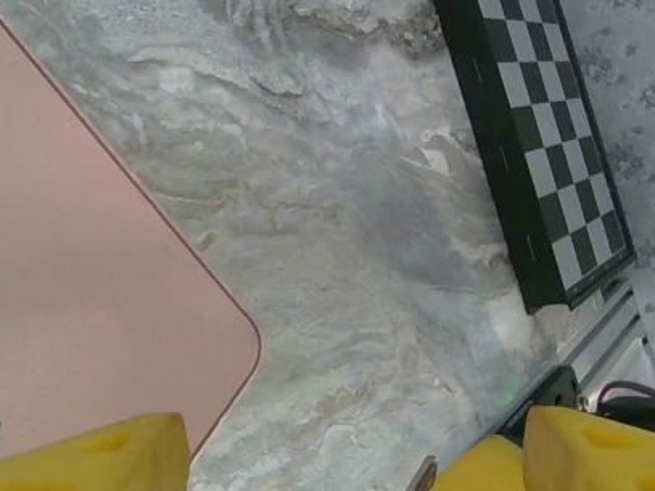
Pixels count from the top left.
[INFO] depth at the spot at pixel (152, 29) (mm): 333
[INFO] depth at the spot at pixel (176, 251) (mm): 222
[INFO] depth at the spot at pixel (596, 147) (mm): 632
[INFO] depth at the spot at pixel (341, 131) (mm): 426
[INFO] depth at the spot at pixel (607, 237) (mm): 607
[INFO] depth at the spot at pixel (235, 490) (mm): 322
